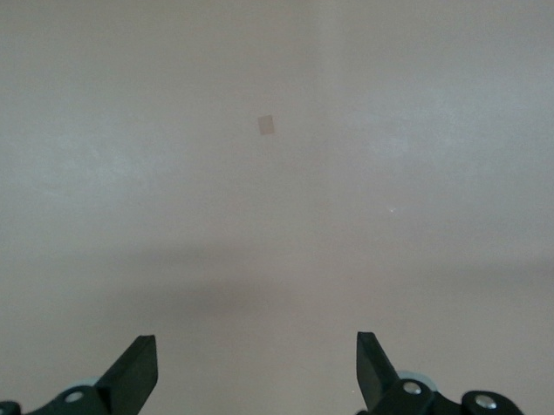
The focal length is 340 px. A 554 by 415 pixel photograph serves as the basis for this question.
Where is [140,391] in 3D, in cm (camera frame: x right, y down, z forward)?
(-5.4, 7.3, 13.3)

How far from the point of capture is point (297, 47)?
0.54 m

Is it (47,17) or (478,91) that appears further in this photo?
(47,17)

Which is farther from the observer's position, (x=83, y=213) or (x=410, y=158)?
(x=83, y=213)

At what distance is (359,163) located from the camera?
1.779 feet

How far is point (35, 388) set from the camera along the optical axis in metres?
0.62

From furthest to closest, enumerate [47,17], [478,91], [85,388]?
[47,17] → [478,91] → [85,388]

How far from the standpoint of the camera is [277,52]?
0.54 meters

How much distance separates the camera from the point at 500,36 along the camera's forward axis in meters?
0.51

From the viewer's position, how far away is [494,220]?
1.746ft

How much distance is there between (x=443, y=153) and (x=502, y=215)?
138 mm

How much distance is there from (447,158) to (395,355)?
33.6cm

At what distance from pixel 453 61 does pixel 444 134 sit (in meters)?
0.11

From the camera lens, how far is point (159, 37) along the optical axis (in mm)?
552

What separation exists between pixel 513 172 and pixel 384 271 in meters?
0.26

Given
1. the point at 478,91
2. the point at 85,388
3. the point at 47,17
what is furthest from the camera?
the point at 47,17

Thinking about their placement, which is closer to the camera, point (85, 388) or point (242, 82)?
point (85, 388)

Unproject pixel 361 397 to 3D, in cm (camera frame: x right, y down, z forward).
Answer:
(14.5, 32.7, 57.1)

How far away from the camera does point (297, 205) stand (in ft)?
1.82

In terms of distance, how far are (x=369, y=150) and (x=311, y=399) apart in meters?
0.44

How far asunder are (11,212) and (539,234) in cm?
88.8

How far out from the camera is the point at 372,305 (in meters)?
0.56

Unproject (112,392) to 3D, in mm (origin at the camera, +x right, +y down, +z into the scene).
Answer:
(-56, 63, 113)
